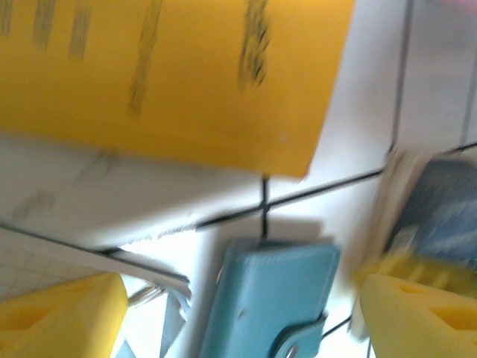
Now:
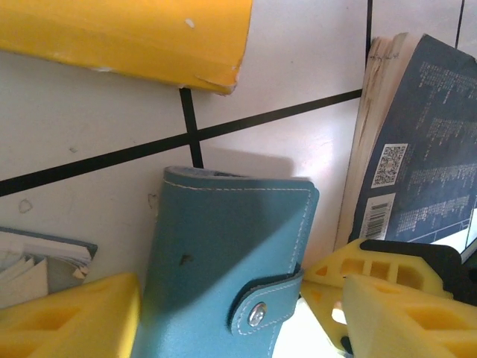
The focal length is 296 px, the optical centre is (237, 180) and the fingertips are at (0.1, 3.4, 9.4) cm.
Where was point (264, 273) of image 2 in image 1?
[296, 319]
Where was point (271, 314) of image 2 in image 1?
[302, 353]
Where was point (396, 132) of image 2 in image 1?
[409, 218]
